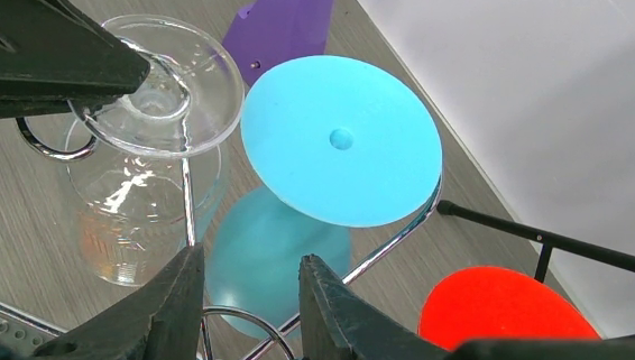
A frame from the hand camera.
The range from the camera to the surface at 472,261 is 620 mm.
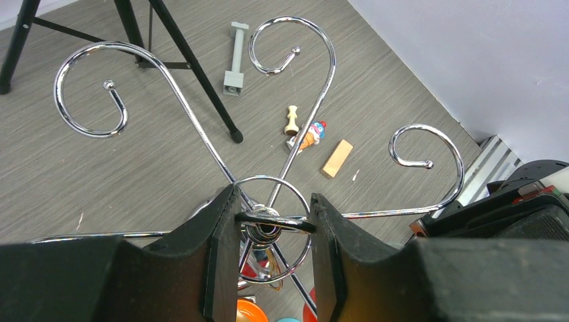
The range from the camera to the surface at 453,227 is 195 mm.
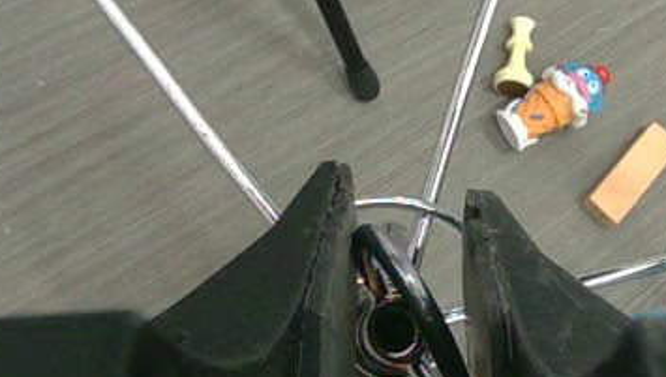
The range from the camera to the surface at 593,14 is 546 mm.
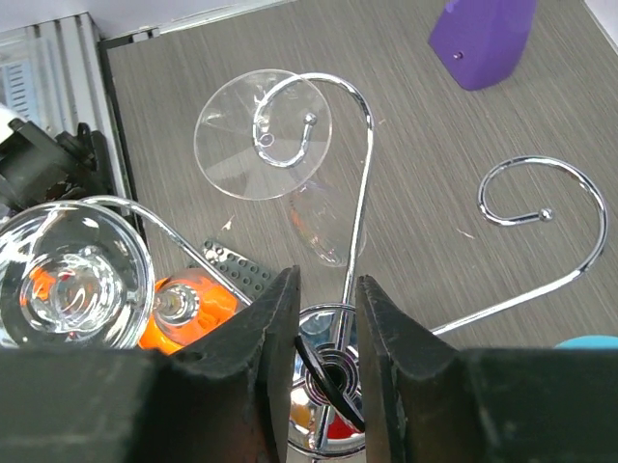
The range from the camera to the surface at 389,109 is 569 mm.
